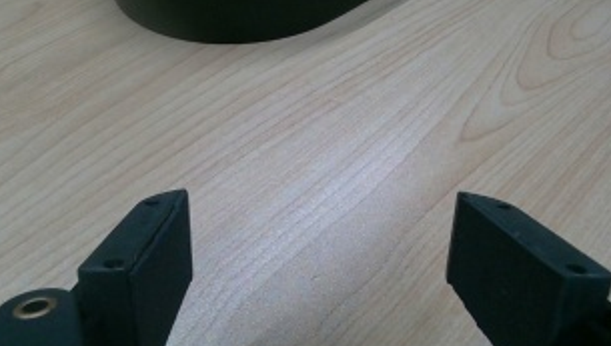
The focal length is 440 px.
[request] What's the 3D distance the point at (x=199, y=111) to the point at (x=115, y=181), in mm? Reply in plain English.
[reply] The point at (x=199, y=111) and the point at (x=115, y=181) are 47 mm apart.
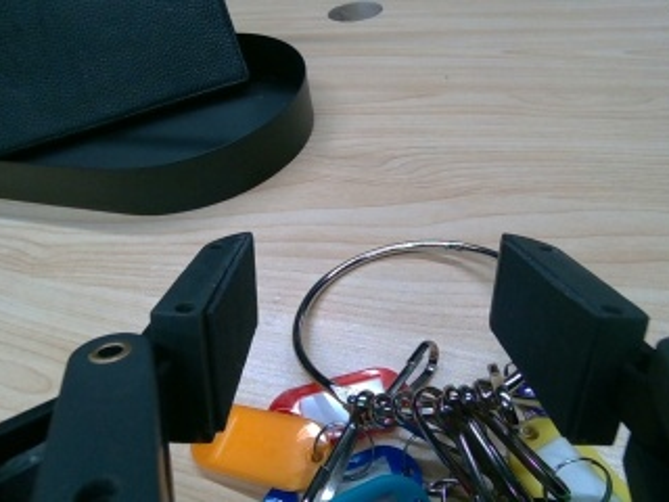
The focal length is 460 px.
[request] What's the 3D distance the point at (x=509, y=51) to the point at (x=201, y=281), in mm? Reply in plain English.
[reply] The point at (x=509, y=51) and the point at (x=201, y=281) are 309 mm apart.
